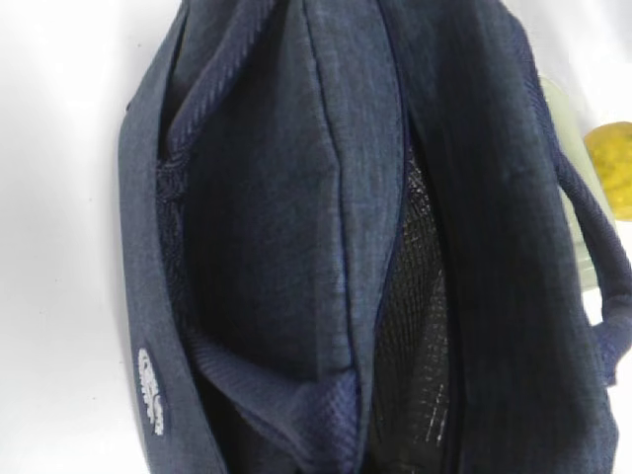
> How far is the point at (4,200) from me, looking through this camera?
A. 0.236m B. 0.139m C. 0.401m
A.
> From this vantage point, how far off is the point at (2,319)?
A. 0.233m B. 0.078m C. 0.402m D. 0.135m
A.
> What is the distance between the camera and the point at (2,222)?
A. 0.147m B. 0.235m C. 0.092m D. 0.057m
B.
